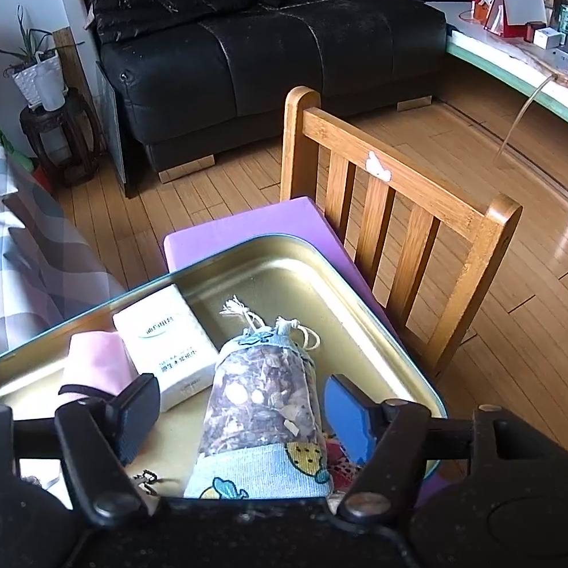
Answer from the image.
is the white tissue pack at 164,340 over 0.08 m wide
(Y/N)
N
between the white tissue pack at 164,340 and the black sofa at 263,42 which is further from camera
the black sofa
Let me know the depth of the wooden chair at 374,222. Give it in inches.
13.7 in
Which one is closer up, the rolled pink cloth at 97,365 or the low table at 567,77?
the rolled pink cloth
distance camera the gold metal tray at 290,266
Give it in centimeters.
31.8 cm
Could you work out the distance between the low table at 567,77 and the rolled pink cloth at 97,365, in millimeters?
1147 mm
